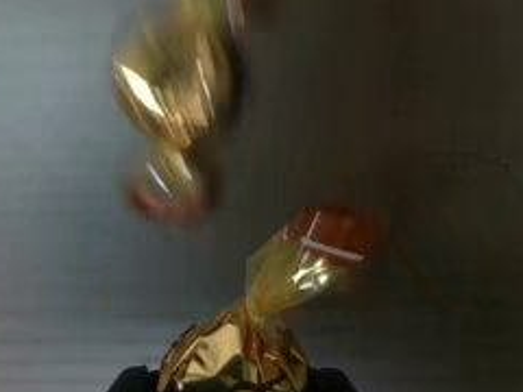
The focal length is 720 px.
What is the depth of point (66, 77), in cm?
14.1
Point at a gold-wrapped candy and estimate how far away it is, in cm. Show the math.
Location: (234, 373)
Endpoints: (174, 344), (305, 385)
Span in pixels = √((305 − 174)² + (385 − 344)²) = 137 px
Real span ≈ 1.7 cm
Distance from the camera = focal length × real span ÷ span in pixels = 720 × 1.7 ÷ 137 = 8.9 cm
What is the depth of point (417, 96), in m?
0.140
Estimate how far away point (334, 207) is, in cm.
14.4
